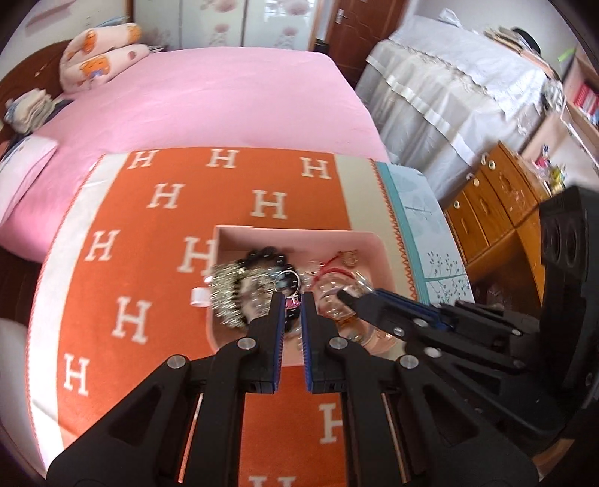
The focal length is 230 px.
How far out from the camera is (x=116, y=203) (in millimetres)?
267

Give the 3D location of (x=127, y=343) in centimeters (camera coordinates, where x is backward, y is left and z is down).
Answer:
(-17.6, 17.5, 11.4)

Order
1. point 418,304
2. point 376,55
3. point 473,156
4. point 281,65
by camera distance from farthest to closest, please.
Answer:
1. point 376,55
2. point 281,65
3. point 473,156
4. point 418,304

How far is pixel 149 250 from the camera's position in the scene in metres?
0.240

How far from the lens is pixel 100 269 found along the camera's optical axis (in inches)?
8.29

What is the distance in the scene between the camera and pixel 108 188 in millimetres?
278

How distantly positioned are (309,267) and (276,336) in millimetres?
177

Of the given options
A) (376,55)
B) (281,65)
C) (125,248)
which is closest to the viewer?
(125,248)

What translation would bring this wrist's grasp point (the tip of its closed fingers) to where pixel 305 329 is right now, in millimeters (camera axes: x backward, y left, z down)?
(40, -5, 5)

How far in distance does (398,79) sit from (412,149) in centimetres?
55.0

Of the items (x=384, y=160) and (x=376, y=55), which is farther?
(x=376, y=55)

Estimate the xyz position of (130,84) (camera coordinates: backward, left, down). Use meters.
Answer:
(-0.808, 0.891, -0.820)

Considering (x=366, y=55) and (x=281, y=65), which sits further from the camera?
(x=366, y=55)

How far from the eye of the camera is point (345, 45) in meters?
2.245

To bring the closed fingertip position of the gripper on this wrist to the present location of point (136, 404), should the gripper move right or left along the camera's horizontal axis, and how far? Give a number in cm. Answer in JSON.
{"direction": "left", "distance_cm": 4.7}

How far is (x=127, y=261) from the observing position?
0.741ft

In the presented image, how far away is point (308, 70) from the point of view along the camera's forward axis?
1.053 metres

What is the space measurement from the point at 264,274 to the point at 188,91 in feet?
3.025

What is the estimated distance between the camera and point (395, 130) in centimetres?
131.7

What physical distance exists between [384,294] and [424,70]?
1.559 meters

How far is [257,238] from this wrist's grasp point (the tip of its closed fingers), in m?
0.117

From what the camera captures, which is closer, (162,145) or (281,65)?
(162,145)

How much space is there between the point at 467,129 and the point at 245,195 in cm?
108.6

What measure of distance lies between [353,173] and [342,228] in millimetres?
122

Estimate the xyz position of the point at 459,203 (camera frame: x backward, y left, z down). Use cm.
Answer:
(-94.7, -84.0, -16.3)

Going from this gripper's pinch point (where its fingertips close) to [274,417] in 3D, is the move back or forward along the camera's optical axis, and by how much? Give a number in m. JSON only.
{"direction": "forward", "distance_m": 0.037}

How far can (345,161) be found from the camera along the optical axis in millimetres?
384
